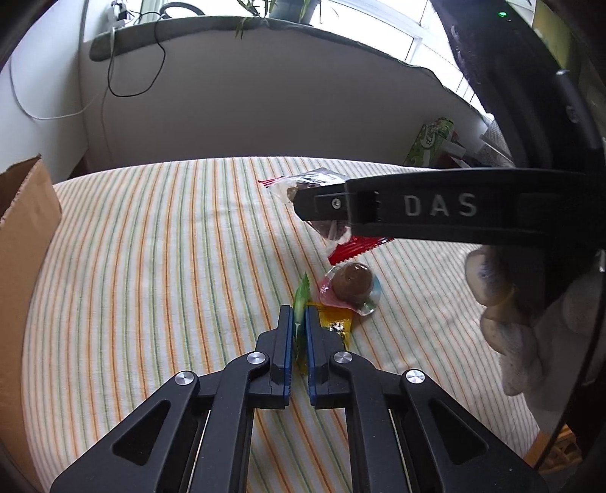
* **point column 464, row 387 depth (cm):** 11.7
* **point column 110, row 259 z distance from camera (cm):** 12.2
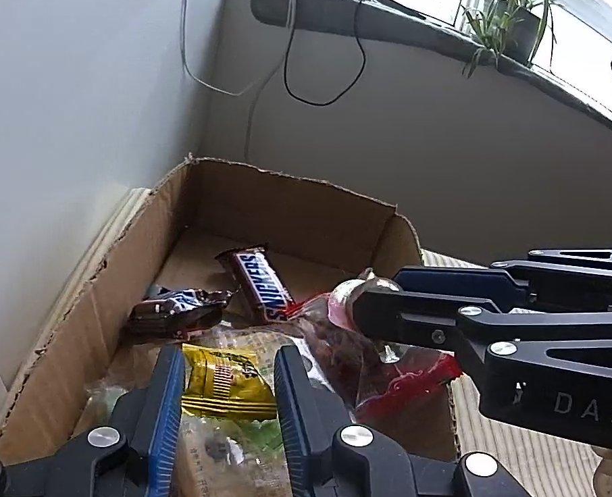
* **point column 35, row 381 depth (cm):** 12.6
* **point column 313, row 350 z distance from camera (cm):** 20.7
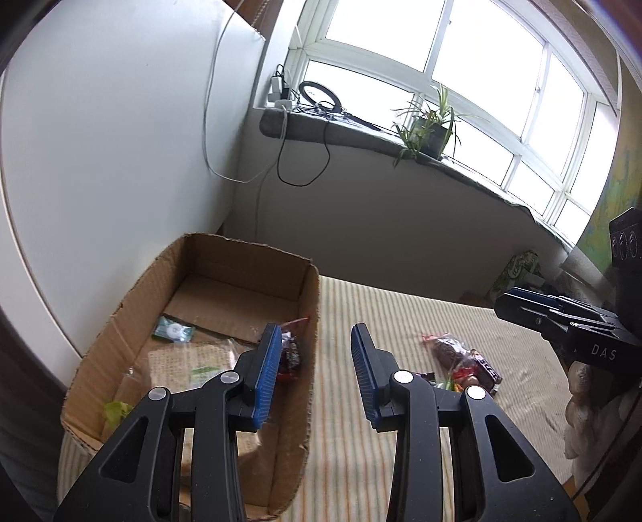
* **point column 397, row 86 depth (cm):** 105.7
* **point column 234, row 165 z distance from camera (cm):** 59.7
